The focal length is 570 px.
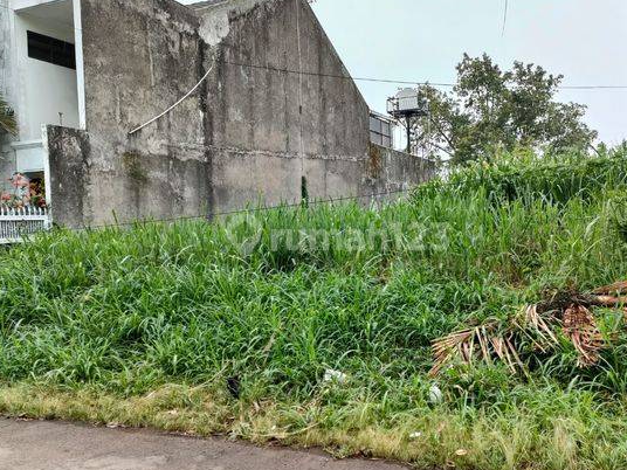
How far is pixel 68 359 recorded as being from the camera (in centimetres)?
408

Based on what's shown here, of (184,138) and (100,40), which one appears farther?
(184,138)

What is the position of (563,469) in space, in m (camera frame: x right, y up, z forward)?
(1.09, -1.02, 2.41)

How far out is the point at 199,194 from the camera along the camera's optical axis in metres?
10.4

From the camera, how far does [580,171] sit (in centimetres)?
585

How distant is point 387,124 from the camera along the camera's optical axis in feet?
64.9

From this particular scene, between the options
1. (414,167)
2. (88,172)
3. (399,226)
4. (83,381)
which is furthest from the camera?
(414,167)

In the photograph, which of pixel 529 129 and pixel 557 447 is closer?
pixel 557 447

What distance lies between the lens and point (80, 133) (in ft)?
26.2

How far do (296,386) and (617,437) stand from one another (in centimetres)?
179

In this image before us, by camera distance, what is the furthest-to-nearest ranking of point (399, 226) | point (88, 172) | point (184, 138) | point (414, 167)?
point (414, 167), point (184, 138), point (88, 172), point (399, 226)

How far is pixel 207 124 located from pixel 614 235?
26.2ft

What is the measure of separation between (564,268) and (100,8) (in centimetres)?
754

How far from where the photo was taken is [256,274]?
15.7ft

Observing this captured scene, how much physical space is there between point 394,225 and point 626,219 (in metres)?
1.93

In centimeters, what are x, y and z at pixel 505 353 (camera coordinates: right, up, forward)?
(116, -72, 336)

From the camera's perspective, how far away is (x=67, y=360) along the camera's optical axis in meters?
4.07

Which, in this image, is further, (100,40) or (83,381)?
(100,40)

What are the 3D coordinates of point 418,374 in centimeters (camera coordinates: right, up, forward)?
(64, -85, 340)

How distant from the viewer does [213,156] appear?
1075 centimetres

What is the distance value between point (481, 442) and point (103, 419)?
2209mm

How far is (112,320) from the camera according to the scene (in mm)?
4458

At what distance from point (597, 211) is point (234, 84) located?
8154 millimetres
